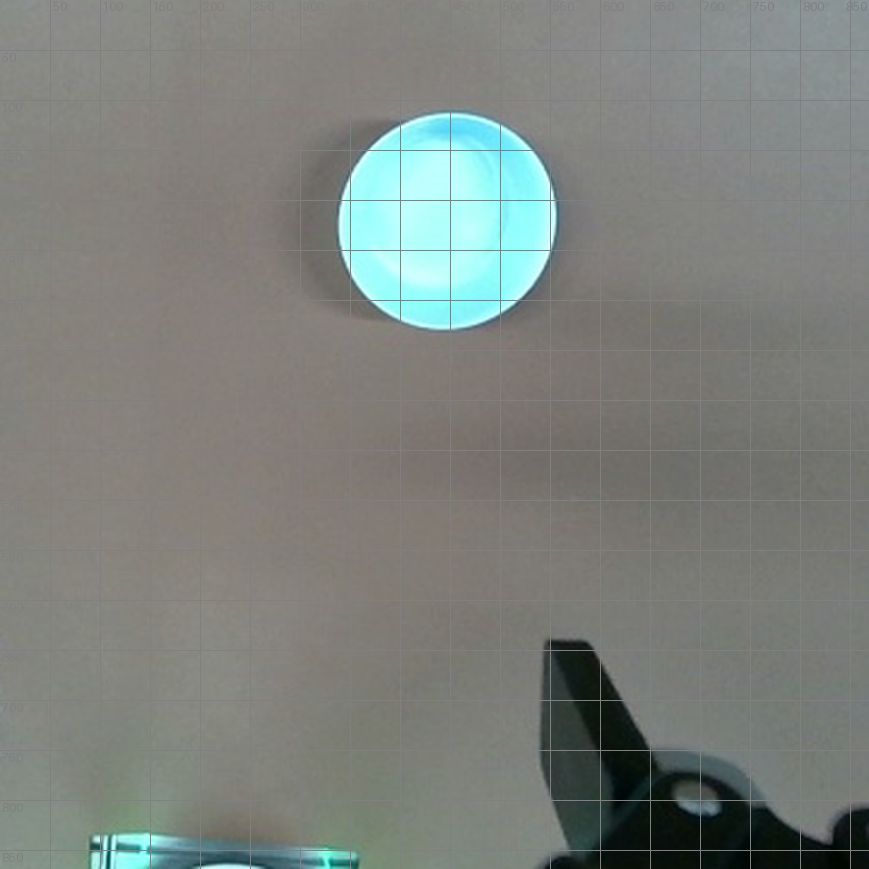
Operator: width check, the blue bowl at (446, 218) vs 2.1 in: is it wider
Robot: Yes.
